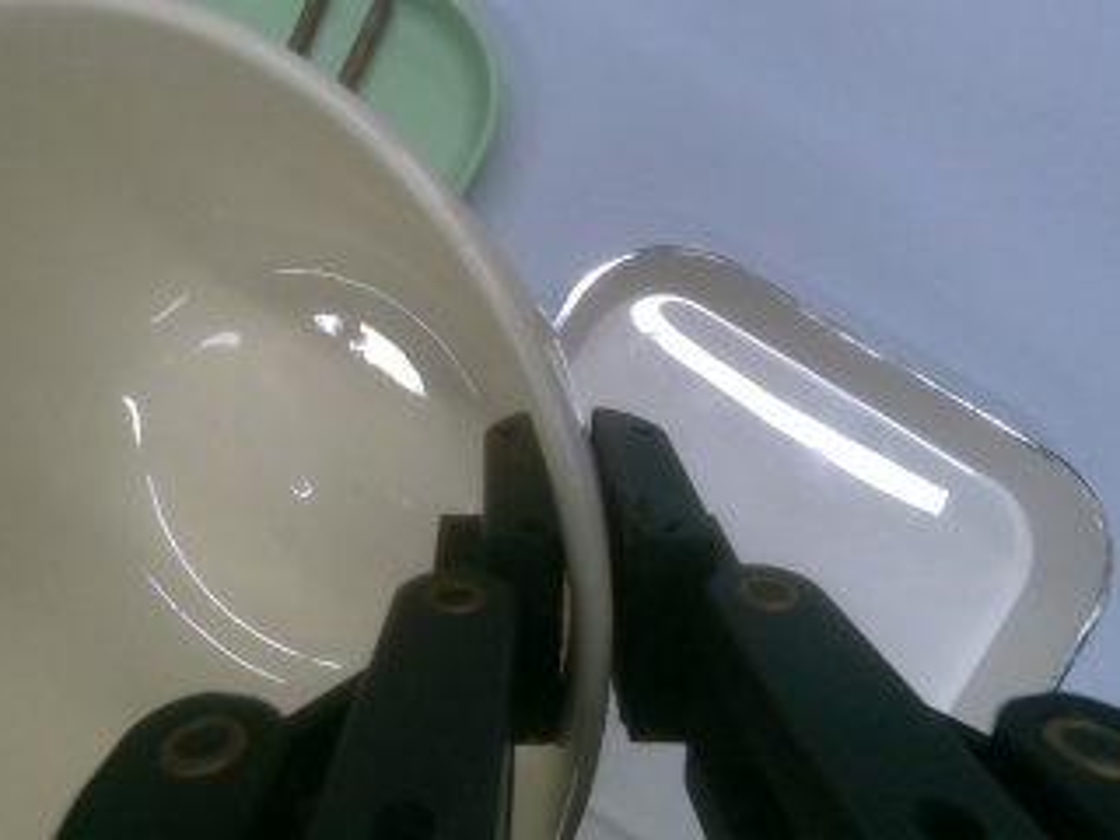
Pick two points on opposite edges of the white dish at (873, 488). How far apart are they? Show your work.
Actual size: about 16.8 cm
Edges: (598, 273), (1076, 645)
Size in pixels = sqrt((1076 - 598)^2 + (645 - 273)^2) = 606 px
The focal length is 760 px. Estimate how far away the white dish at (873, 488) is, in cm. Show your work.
Distance = focal length * actual size / size in pixels = 760 * 16.8 / 606 = 21.1 cm
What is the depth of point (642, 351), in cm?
20.8
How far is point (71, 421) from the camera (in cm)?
17.1
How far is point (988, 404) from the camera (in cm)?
20.5
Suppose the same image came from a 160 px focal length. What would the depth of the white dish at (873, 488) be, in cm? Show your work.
Distance = focal length * actual size / size in pixels = 160 * 16.8 / 606 = 4.4 cm
